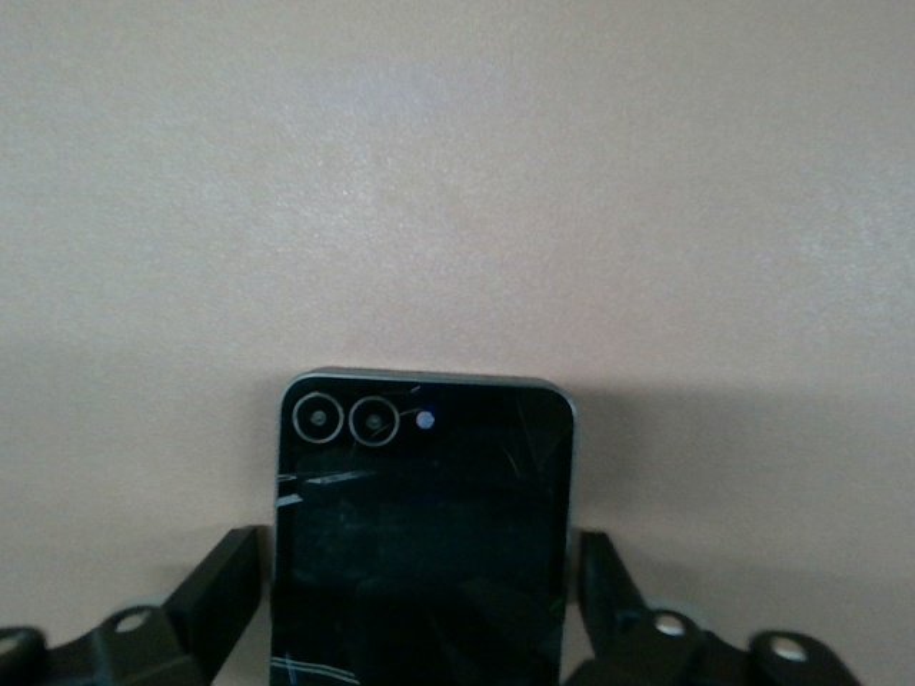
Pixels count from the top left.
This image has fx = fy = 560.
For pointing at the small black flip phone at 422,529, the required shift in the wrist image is up.
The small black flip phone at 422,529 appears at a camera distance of 13.2 cm.
